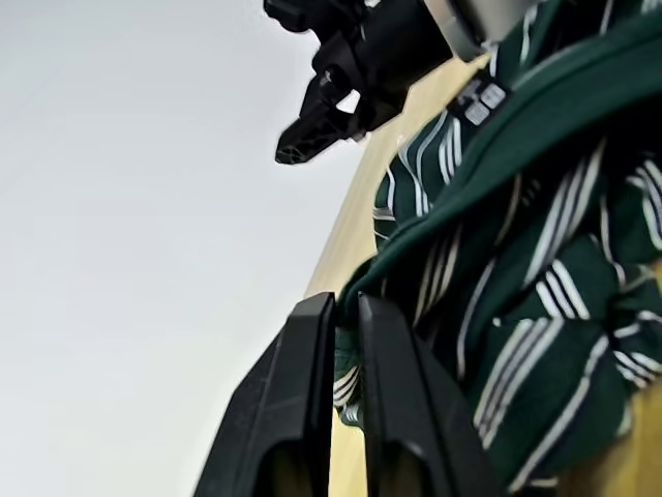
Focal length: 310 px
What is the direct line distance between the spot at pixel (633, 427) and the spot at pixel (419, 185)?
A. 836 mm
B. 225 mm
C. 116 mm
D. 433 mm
C. 116 mm
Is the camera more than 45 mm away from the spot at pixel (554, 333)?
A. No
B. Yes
B. Yes
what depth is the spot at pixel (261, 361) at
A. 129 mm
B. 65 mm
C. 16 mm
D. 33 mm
B. 65 mm
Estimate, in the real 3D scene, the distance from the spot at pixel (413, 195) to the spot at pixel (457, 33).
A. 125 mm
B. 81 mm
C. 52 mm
B. 81 mm
